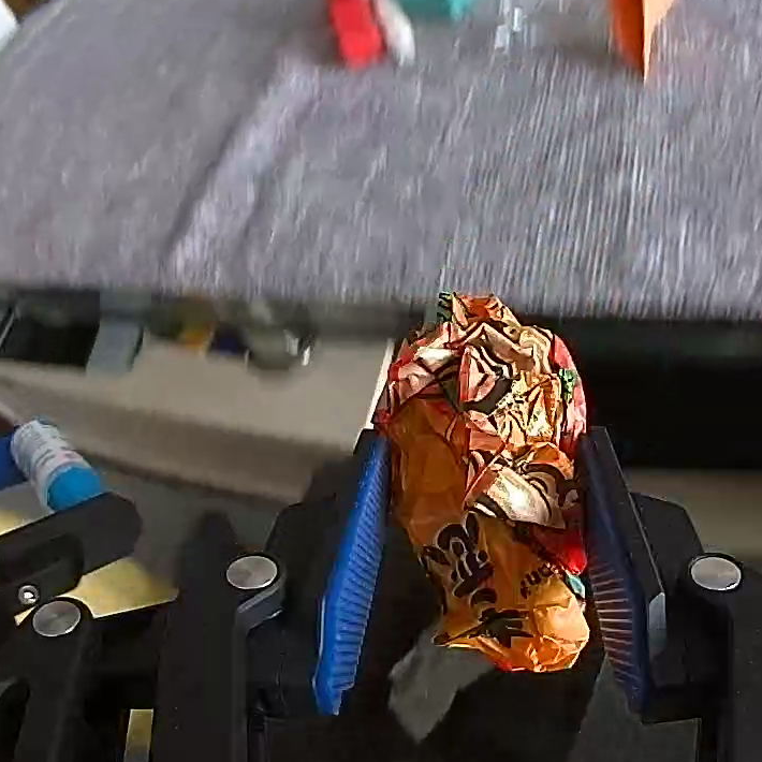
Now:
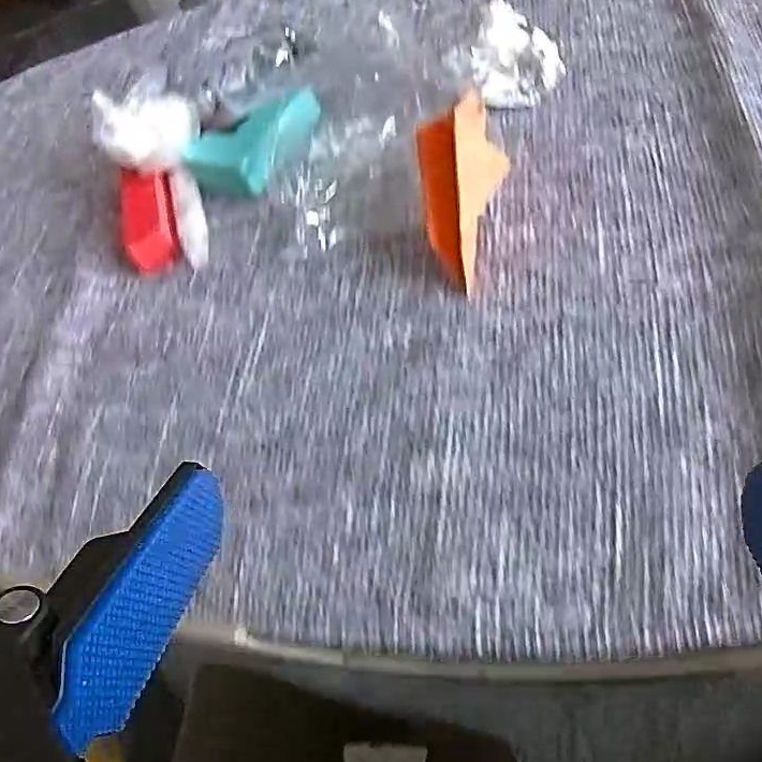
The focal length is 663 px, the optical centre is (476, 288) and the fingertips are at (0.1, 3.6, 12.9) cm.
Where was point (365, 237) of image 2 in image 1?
[555, 44]
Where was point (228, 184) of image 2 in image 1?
[430, 6]
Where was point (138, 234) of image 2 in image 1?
[353, 32]
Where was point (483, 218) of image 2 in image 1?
[655, 34]
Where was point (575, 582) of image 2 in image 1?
[743, 257]
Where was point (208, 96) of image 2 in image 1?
out of view
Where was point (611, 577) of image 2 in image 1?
out of view
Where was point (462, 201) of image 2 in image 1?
[645, 14]
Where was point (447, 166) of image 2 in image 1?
out of view
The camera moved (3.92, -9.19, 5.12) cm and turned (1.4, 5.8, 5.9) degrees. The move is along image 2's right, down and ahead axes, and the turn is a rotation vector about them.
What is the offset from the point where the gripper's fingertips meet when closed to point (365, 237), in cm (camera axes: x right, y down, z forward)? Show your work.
In image 1: (555, 44)
Lens distortion: too large to triangulate
Estimated depth ≈ 25.6 cm
Right of the camera = (x − centre x) × depth ÷ focal length = (365 − 476) × 25.6 ÷ 663 = -4.3 cm
Down from the camera = (y − centre y) × depth ÷ focal length = (237 − 288) × 25.6 ÷ 663 = -2.0 cm
From the fingertips = (right, down, depth) − fingertips = (-4.3, -2.0, 25.6) − (0.1, 3.6, 12.9) = (-4.4, -5.6, 12.7) cm
Between the fingers? no
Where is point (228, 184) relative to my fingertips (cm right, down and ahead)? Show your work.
In image 1: (430, 6)
Lens distortion: too large to triangulate
Estimated depth ≈ 28.4 cm
Right of the camera ≈ -11.3 cm
Down from the camera ≈ -4.8 cm
From the fingertips = (right, down, depth) − fingertips = (-11.3, -4.8, 28.4) − (0.1, 3.6, 12.9) = (-11.4, -8.4, 15.5) cm
Between the fingers? no
